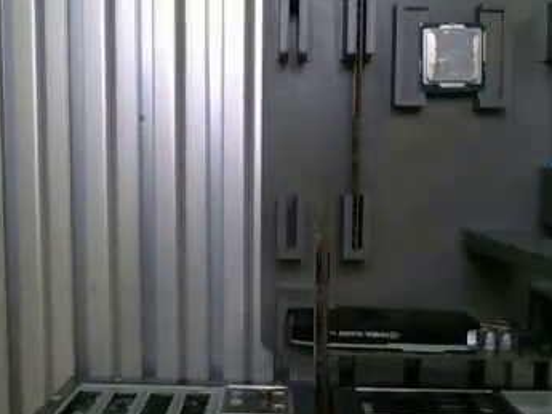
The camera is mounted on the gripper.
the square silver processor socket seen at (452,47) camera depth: 33.9 centimetres
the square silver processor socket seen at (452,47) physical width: 3.2 centimetres
